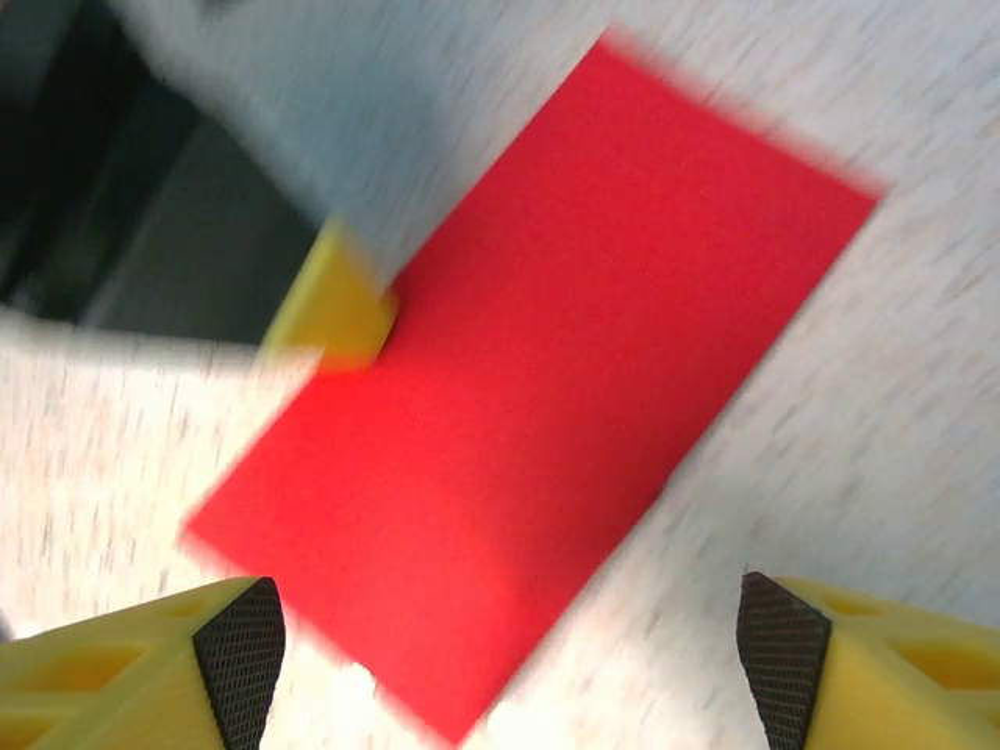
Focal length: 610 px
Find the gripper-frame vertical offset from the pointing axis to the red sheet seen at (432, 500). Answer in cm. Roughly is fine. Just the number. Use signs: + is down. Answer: 4
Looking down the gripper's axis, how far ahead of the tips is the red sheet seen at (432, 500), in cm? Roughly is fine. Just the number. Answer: 8
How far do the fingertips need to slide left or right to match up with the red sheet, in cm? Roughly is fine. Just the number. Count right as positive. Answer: -2
